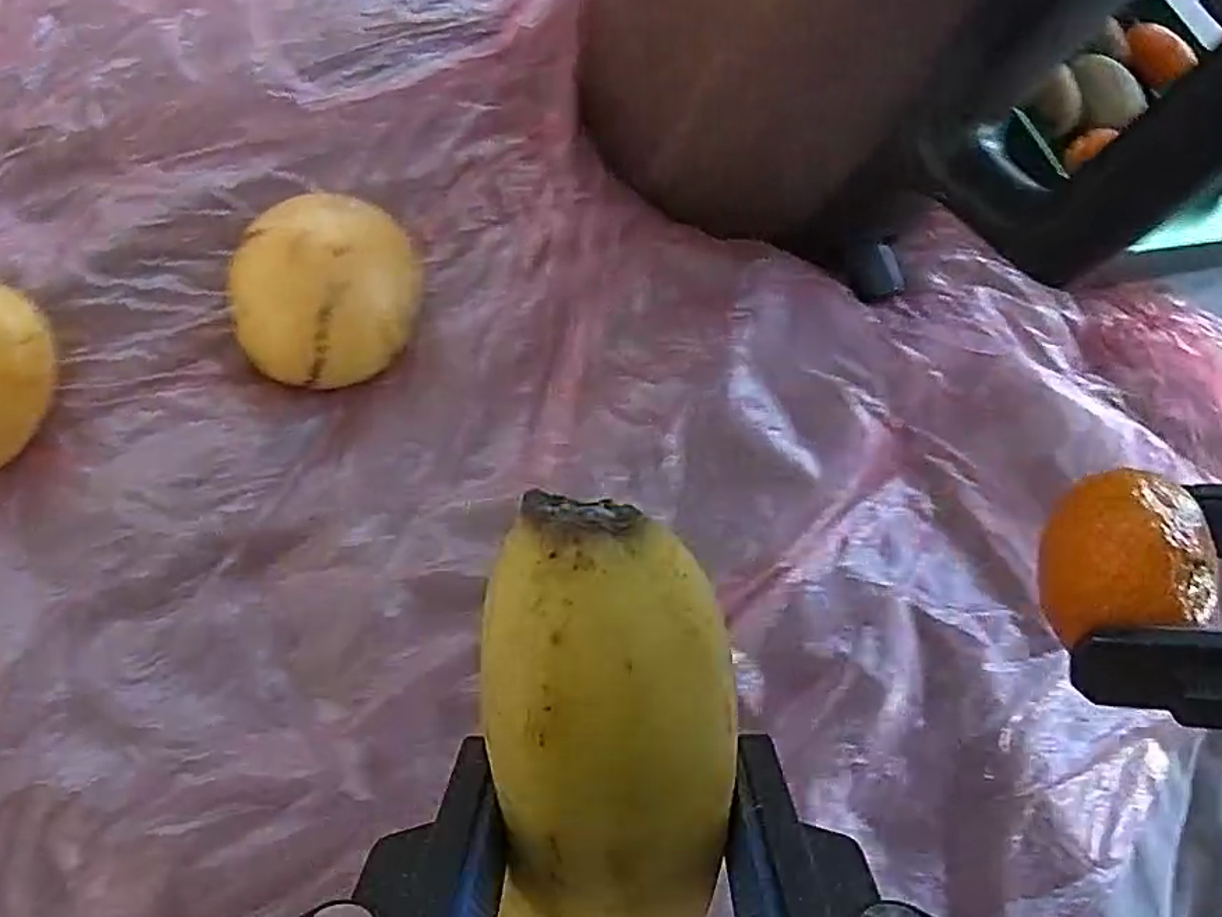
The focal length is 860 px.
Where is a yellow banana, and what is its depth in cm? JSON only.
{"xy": [604, 716], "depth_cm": 9.1}
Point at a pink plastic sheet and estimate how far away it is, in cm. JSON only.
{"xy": [116, 18], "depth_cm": 22.0}
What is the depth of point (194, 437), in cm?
20.3
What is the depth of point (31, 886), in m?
0.160
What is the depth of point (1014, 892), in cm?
22.2
